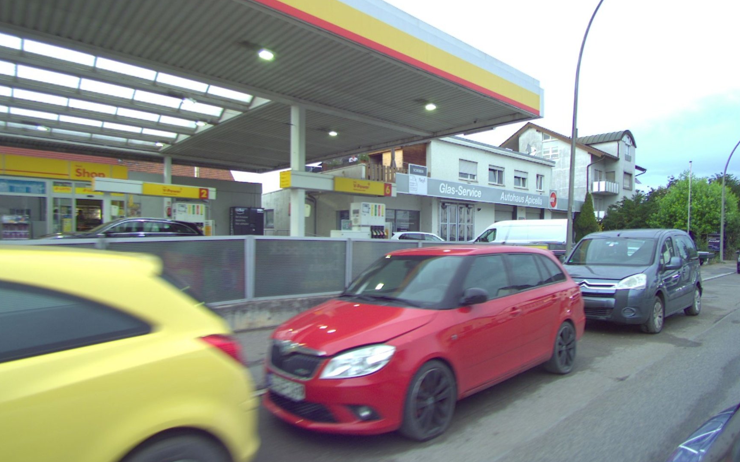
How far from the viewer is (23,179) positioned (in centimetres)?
1723

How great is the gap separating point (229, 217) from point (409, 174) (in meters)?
10.2

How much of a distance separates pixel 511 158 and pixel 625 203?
59.7ft

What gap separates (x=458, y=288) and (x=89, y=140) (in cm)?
1889

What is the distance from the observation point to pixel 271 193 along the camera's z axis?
91.5 feet

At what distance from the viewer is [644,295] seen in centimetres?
700

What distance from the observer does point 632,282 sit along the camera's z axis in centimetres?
714

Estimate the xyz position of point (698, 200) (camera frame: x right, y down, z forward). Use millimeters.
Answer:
(26568, -2412, 35896)

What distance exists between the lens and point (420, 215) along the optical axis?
25.5 metres

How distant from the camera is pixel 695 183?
37.0 meters

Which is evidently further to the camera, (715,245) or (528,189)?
(715,245)

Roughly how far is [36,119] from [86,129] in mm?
1577

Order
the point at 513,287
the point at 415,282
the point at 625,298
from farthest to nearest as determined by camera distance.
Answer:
the point at 625,298 > the point at 415,282 > the point at 513,287

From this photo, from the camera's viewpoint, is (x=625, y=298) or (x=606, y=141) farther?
(x=606, y=141)

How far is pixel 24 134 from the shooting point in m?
16.7

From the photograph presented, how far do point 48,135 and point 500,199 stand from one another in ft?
80.0

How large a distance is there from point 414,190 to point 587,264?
13.9 m

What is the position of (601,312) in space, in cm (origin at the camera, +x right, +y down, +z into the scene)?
(376, 128, 711)

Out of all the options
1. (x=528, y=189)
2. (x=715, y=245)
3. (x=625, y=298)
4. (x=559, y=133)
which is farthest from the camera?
(x=559, y=133)

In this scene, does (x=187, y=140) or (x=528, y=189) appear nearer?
(x=187, y=140)

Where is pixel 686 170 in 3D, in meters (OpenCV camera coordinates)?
(27.14, -4.97, 37.96)

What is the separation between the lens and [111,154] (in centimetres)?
2075

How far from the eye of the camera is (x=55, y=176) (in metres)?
17.9
